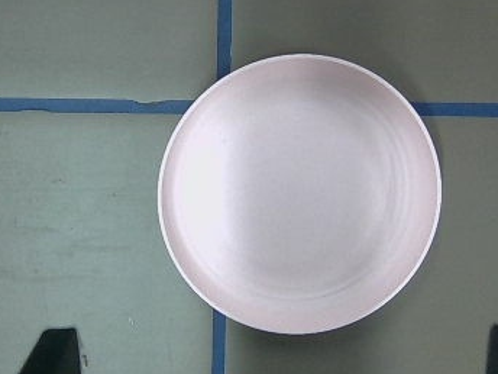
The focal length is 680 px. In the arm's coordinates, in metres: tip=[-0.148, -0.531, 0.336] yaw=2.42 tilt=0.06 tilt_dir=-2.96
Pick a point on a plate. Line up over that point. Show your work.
Plate: at (300, 181)
Spot straight below the gripper: (243, 159)
Offset right in the picture: about 0.041 m
Offset up in the picture: about -0.017 m
Picture right, in the arm's axes = (cos(yaw), sin(yaw)) = (cos(2.42), sin(2.42)) = (-0.751, 0.661)
Picture up, in the arm's axes = (-sin(yaw), cos(yaw)) = (-0.661, -0.751)
Move = offset right * picture right + offset up * picture up = 0.041 * (-0.751, 0.661) + (-0.017) * (-0.661, -0.751) = (-0.020, 0.040) m
New position = tip + move = (-0.148, -0.531) + (-0.020, 0.040) = (-0.168, -0.491) m
Length of the move = sqrt((-0.020)^2 + 0.040^2) = 0.045 m
Lined up before the move (within 0.02 m)? 0.045 >= 0.02, so no
